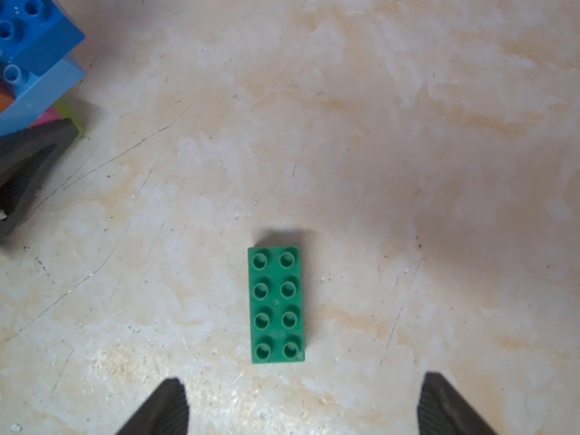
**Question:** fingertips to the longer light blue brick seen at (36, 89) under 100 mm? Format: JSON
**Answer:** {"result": false}

